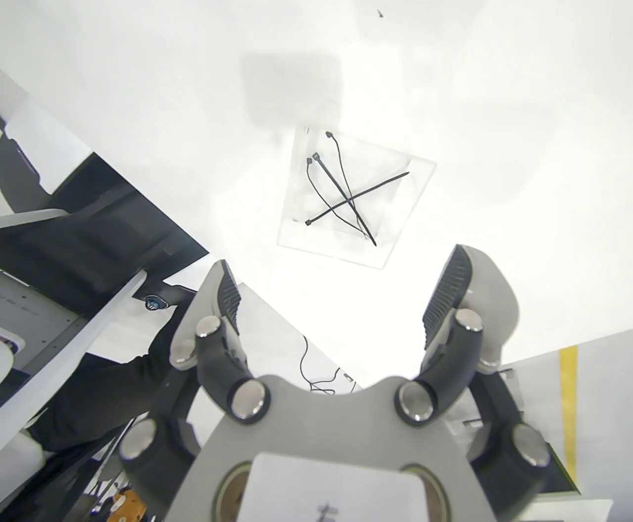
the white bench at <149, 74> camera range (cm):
15.4
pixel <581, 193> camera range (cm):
19.2
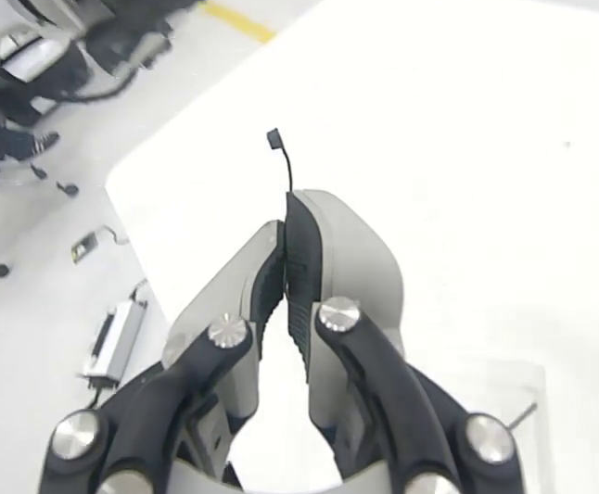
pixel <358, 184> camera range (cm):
46.1
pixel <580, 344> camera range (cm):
30.5
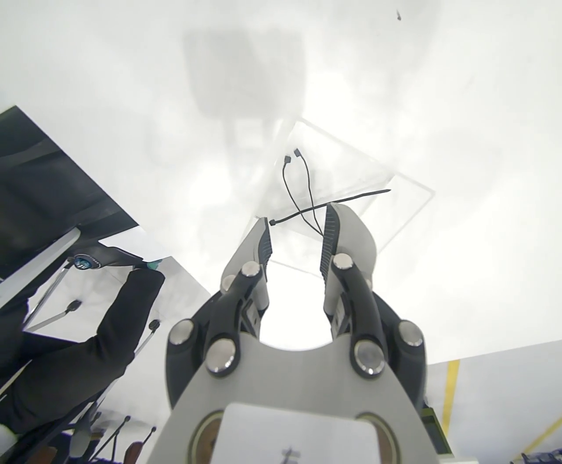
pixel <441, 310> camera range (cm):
24.5
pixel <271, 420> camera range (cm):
4.7
